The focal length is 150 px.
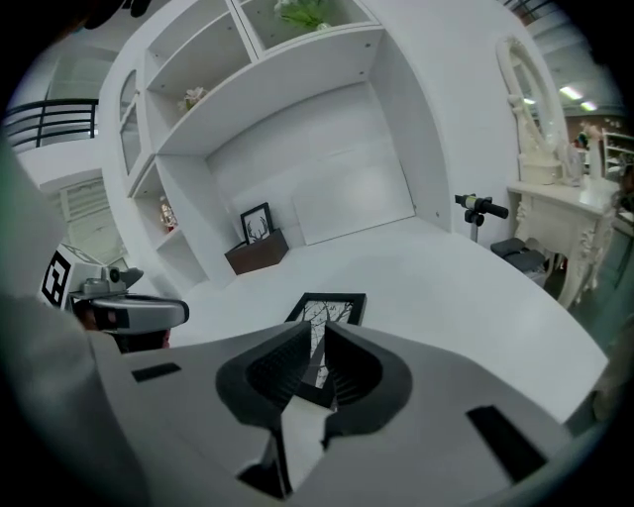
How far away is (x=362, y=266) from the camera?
0.313m

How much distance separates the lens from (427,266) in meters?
0.232

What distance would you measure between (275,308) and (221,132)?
59.2 centimetres

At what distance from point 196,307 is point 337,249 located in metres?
0.500

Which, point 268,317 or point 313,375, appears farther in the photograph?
point 268,317

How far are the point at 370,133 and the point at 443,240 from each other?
40.3cm

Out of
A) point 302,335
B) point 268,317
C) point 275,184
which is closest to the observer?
point 302,335

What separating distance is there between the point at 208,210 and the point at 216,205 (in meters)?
0.053

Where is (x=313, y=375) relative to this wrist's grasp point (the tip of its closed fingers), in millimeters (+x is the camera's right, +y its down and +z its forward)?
(2, 81, 26)

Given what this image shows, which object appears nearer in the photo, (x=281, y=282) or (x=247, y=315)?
(x=247, y=315)

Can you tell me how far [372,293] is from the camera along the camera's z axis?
230 mm

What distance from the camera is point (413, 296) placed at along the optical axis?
0.631ft

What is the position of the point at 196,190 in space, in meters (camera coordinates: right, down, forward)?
(-0.439, -0.215, 0.431)

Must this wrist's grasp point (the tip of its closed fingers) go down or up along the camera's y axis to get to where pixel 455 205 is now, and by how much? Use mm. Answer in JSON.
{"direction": "up", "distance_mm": 154}

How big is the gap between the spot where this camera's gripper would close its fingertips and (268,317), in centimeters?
19.4

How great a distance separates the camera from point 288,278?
37.8 cm

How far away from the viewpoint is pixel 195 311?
0.376m

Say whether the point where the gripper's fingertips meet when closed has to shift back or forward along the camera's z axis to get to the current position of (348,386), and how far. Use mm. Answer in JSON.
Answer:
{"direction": "back", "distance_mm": 33}

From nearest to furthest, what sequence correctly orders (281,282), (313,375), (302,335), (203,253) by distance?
(302,335) < (313,375) < (281,282) < (203,253)

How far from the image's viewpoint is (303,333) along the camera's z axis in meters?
0.094

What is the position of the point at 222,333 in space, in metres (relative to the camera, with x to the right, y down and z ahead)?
(-0.199, 0.172, 0.256)

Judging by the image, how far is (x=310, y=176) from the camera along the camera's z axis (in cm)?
49.7

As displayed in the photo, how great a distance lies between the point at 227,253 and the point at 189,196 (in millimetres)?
245

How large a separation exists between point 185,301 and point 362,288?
0.672 metres

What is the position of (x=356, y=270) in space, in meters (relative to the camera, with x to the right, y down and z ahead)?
(0.079, 0.043, 0.306)

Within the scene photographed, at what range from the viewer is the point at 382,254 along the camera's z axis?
0.324 metres

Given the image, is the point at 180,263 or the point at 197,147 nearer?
the point at 197,147
